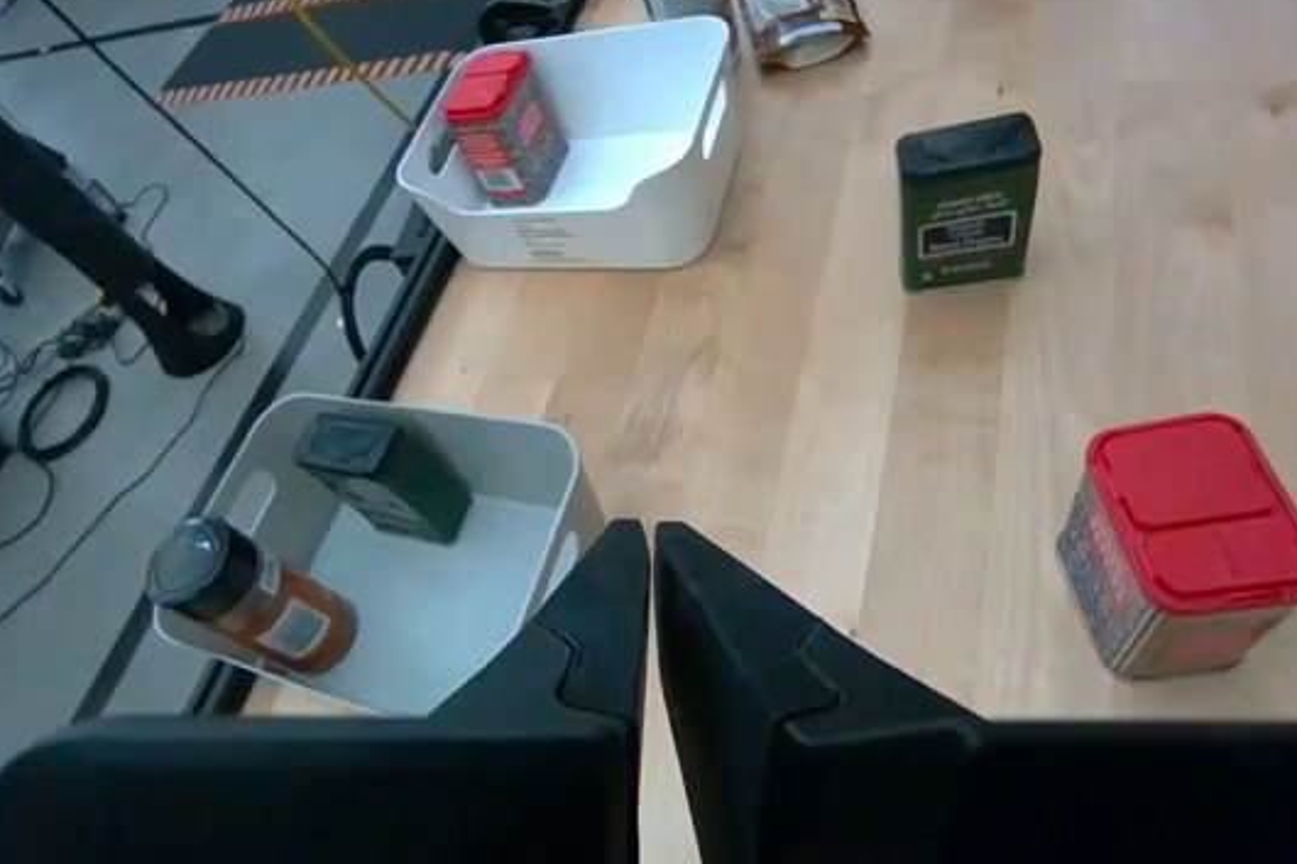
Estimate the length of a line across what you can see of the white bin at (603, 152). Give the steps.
Physical size ≈ 15.6 cm
Edge pixels: (567, 37), (567, 268)
Apparent size = 268 − 37 = 231 px
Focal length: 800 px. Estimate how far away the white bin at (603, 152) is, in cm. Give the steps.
Distance from the camera = focal length × physical size ÷ apparent size = 800 × 15.6 ÷ 231 = 54.0 cm
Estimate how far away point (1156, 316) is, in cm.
36.8
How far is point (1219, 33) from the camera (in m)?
0.44
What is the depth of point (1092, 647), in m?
0.31
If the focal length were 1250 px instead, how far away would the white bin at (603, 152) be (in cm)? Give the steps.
Distance from the camera = focal length × physical size ÷ apparent size = 1250 × 15.6 ÷ 231 = 84.4 cm
